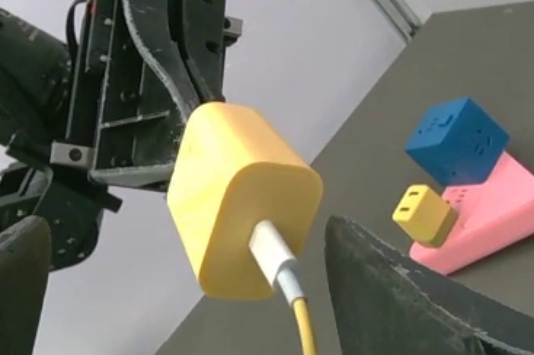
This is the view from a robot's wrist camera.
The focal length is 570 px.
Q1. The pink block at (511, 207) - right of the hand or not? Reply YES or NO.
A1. YES

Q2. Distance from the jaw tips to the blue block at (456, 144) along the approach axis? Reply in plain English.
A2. I'd say 10.2 in.

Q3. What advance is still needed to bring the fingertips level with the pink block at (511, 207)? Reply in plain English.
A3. 7.4 in or so.

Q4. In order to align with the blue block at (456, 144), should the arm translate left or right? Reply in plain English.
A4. Going by the photo, right.

